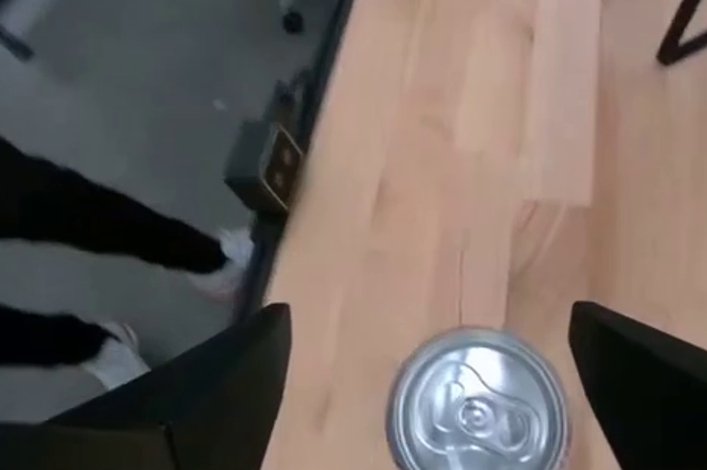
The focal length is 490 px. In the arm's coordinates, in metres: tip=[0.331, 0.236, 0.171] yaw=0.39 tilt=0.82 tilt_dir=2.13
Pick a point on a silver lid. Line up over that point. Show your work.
Silver lid: at (479, 411)
Going straight down, the gripper lands at: (456, 369)
Gap right in the image ≈ 0.007 m
Gap up in the image ≈ -0.014 m
Image right, in the arm's axes = (cos(yaw), sin(yaw)) = (cos(0.39), sin(0.39)) = (0.925, 0.380)
Image up, in the arm's axes = (-sin(yaw), cos(yaw)) = (-0.380, 0.925)
Move = gap right × image right + gap up × image up = 0.007 × (0.925, 0.380) + (-0.014) × (-0.380, 0.925) = (0.012, -0.010) m
New position = tip + move = (0.331, 0.236) + (0.012, -0.010) = (0.343, 0.226) m
Distance to move = √(0.012² + (-0.010)²) = 0.016 m
Lined up to begin with (within 0.02 m)? 0.016 < 0.02, so yes
